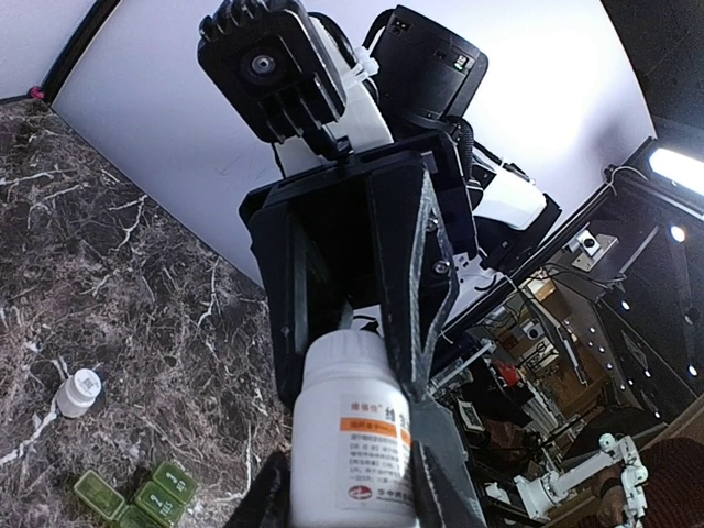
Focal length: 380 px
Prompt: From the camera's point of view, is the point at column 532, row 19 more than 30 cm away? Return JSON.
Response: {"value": true}

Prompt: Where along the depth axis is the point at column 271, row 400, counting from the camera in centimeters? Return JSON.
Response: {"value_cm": 49.5}

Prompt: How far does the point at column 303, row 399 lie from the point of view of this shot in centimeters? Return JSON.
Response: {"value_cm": 9.5}

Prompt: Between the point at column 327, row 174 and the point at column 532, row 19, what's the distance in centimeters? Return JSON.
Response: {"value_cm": 71.0}

